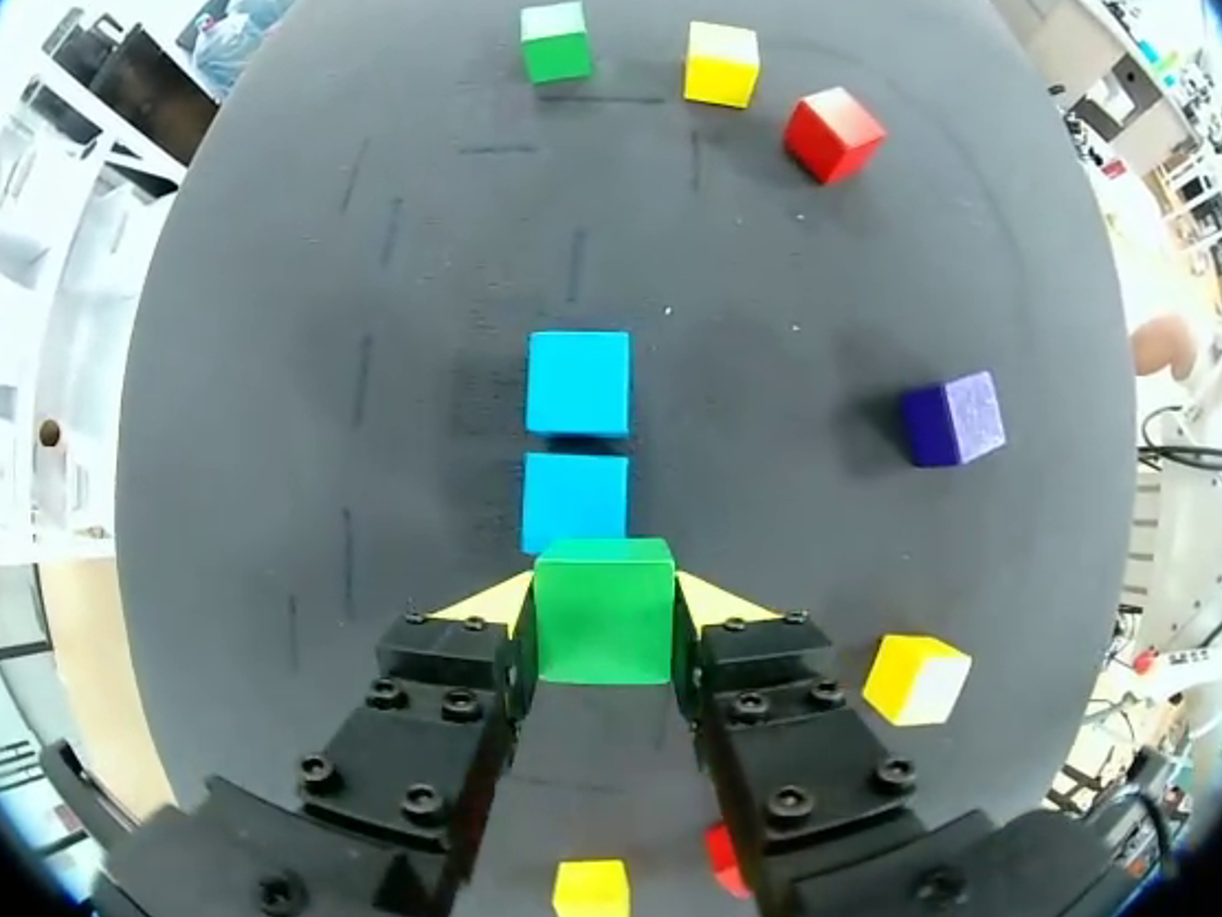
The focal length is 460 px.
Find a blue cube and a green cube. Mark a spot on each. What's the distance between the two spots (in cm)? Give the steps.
Blue cube: at (579, 370), depth: about 13.7 cm
Green cube: at (550, 29), depth: about 15.9 cm
Difference in the image plane: about 16.1 cm
Depth difference = 15.9 - 13.7 = 2.2 cm
Straight-line distance = sqrt(difference in the image plane^2 + depth difference^2) = sqrt(16.1^2 + 2.2^2) = 16.2 cm
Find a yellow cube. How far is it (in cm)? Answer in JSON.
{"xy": [721, 58], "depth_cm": 15.3}
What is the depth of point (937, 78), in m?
0.19
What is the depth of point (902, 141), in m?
0.18
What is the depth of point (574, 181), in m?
0.18
